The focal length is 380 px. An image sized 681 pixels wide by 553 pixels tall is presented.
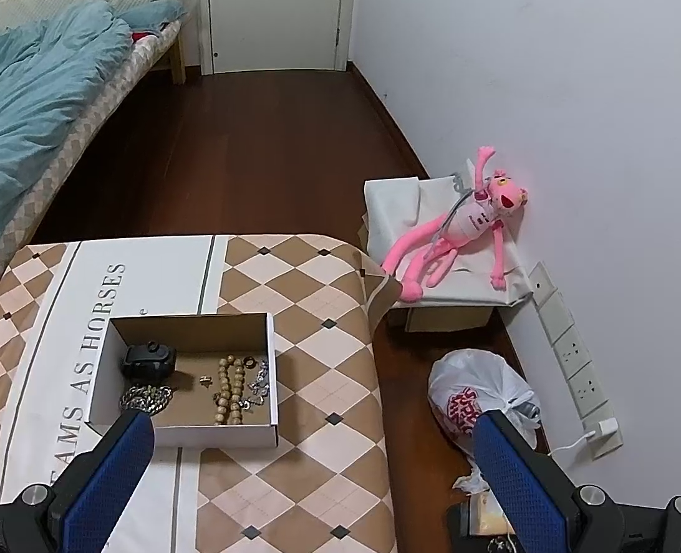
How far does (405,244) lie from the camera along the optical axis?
2.994ft

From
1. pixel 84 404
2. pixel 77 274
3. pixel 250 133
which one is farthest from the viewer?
pixel 250 133

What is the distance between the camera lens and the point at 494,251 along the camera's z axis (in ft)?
3.019

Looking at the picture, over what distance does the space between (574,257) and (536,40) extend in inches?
19.59

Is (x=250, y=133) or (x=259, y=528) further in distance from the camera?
(x=250, y=133)

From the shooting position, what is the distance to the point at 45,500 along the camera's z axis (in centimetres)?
5.4

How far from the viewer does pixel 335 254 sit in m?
0.544

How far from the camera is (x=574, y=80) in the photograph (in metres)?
0.598

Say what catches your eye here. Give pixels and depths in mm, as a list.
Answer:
- pink plush toy (465, 228): 901 mm
- white plastic bag (478, 396): 716 mm

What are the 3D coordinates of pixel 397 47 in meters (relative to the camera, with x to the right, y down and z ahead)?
(0.268, -1.020, 1.480)

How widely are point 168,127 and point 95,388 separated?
1.697 m

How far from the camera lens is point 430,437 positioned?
814 millimetres

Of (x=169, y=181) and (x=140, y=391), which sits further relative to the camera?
(x=169, y=181)

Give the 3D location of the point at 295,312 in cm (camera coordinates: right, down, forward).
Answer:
(-5.5, 4.4, 47.1)

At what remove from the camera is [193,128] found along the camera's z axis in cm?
164.7

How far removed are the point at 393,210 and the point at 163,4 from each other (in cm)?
165.8

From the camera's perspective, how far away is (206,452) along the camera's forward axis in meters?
0.342

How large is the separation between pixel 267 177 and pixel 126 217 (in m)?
0.543
